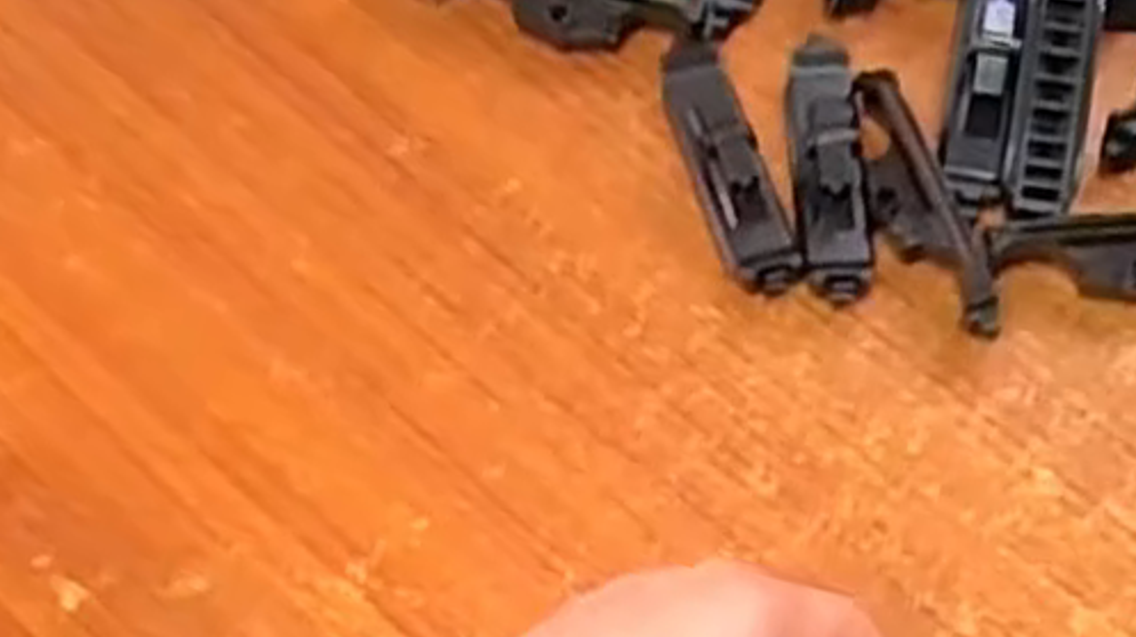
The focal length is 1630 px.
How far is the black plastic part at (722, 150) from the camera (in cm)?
43.1
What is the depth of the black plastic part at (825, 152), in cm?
43.0
